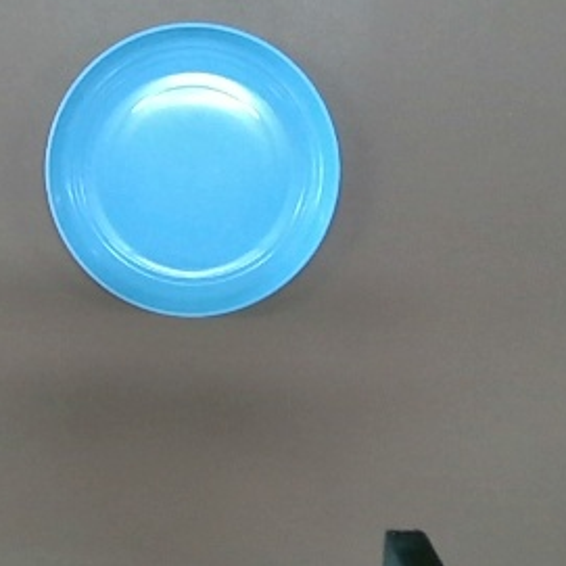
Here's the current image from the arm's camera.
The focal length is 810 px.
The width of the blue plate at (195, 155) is 8 in.
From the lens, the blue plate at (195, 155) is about 22 in away.
